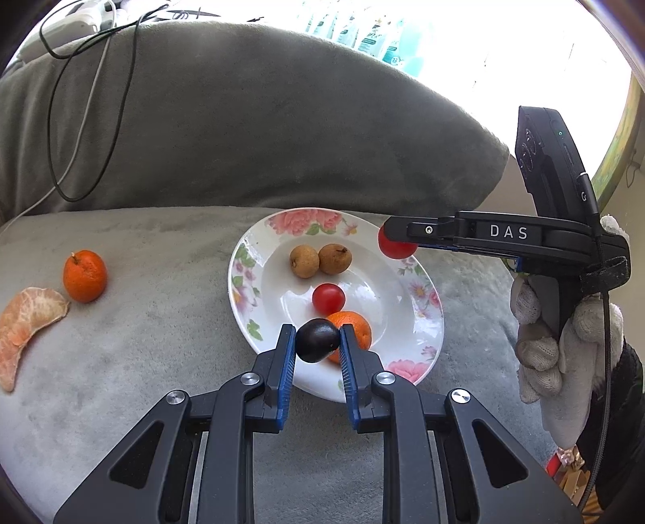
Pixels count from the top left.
Operator: What depth does the camera see the dark plum at? Answer in a sentence.
Robot: Seen from the camera, the dark plum lies at a depth of 11.4 cm.
Operator: Where in the image do you see a flowered plate, and how far from the camera (in centimetres)?
Robot: x=241, y=290, 15.7 cm
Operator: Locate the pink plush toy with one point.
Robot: I can't spot any pink plush toy.
